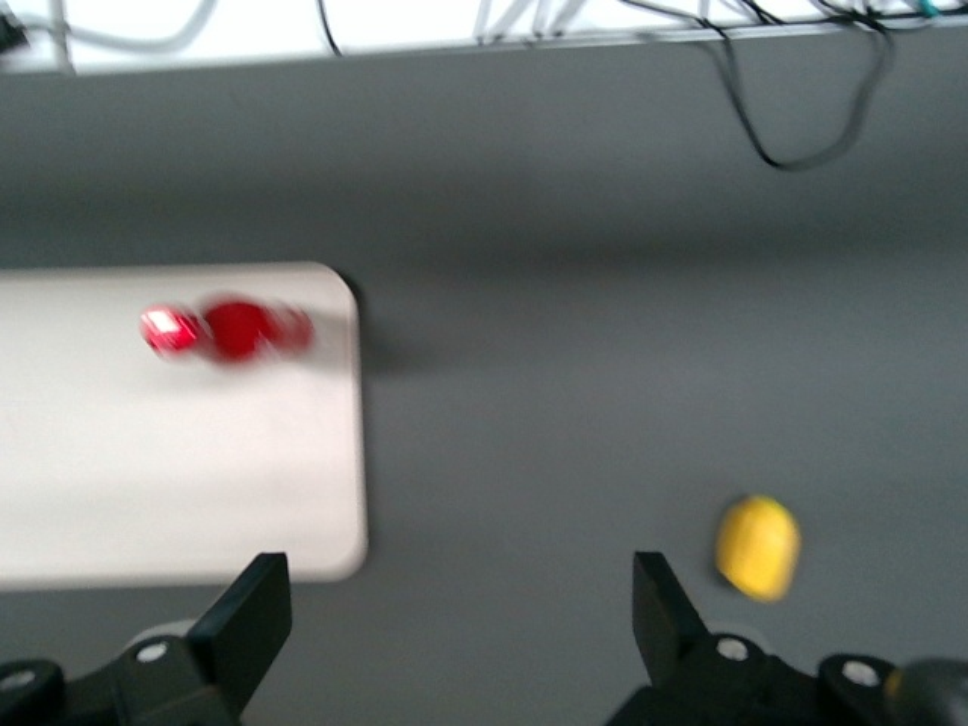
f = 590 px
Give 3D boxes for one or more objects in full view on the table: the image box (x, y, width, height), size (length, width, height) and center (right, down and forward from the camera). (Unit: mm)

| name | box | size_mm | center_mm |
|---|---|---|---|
| yellow object | [717, 496, 83, 106] | [91, 73, 37] | [240, 163, 494] |

